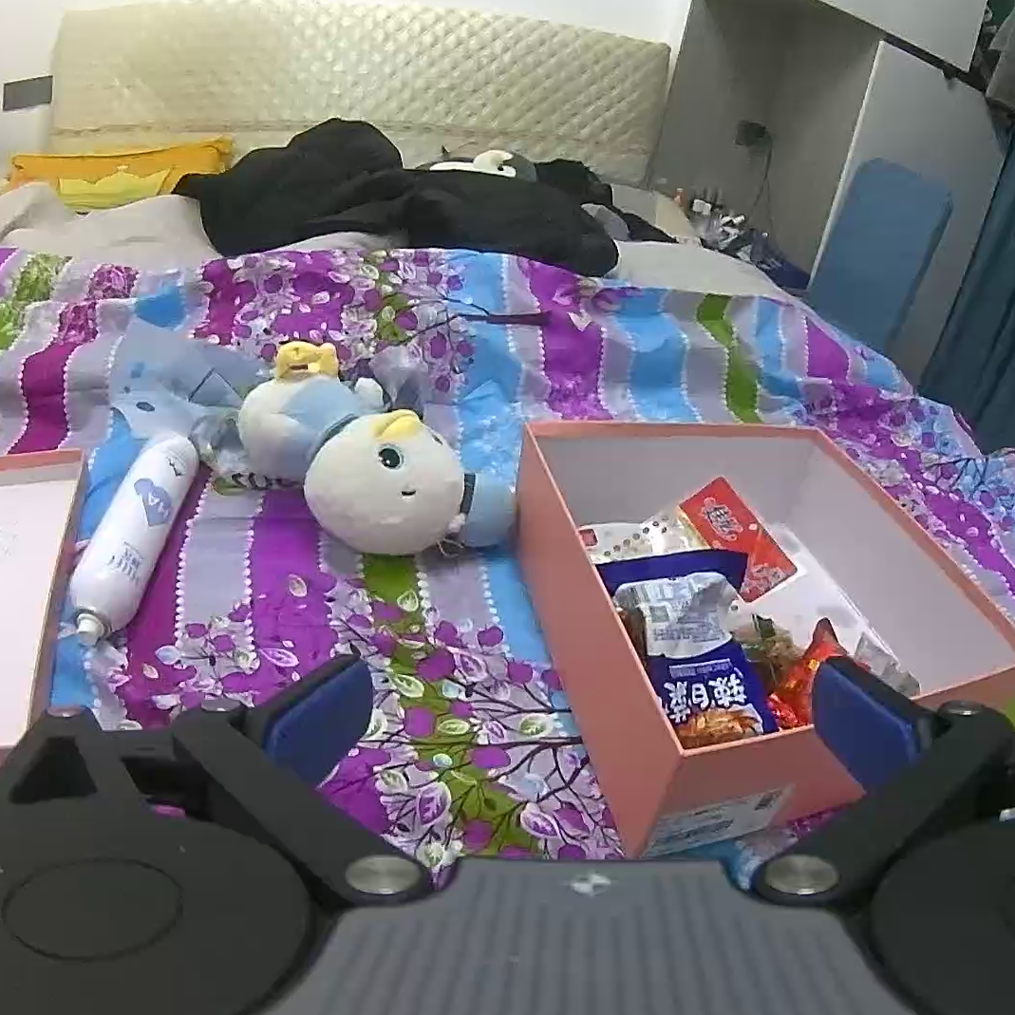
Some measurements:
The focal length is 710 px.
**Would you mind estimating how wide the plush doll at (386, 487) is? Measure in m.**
0.118

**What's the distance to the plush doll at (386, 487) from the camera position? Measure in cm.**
53.5

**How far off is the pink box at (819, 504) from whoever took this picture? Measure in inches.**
27.4

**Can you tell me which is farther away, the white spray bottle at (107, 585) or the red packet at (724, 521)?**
red packet

